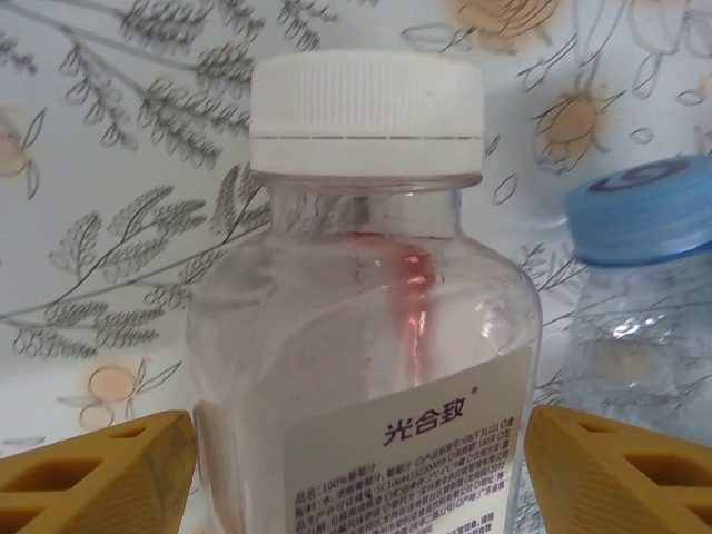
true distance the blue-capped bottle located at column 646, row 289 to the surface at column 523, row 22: 3.3 inches
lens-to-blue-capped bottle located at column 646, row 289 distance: 5.1 inches
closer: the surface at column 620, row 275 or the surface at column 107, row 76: the surface at column 107, row 76
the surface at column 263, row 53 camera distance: 3.8 inches
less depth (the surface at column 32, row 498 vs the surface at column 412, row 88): the surface at column 32, row 498
